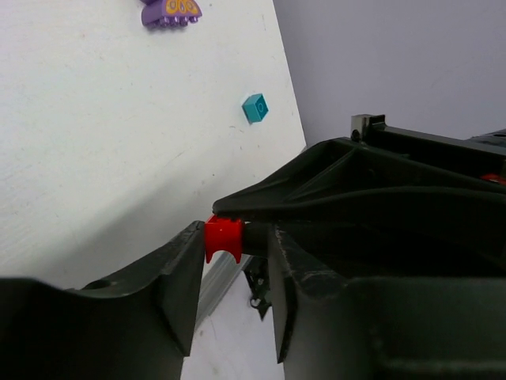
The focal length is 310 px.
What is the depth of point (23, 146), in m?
0.233
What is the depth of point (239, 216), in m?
0.150
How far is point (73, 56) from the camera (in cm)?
26.3
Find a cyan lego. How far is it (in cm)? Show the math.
Location: (255, 108)
Edge pixels: (250, 96), (260, 121)
Size in pixels = sqrt((260 - 250)^2 + (121 - 96)^2) = 27 px
Real size: about 4.0 cm
Depth = focal length * real size / size in pixels = 310 * 4.0 / 27 = 45.9 cm
